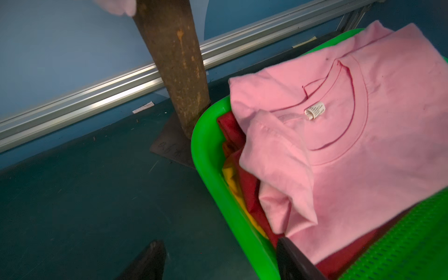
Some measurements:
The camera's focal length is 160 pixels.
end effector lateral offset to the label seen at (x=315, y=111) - Right: 0.13 m.
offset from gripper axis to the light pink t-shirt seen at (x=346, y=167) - Right: 0.16 m, down: 0.03 m.
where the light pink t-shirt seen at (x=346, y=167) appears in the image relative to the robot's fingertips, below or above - Above.
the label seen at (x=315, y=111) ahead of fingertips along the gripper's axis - 0.15 m.
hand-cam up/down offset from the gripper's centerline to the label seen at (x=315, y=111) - Up: 0.03 m.
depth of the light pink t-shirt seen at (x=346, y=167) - 0.20 m.
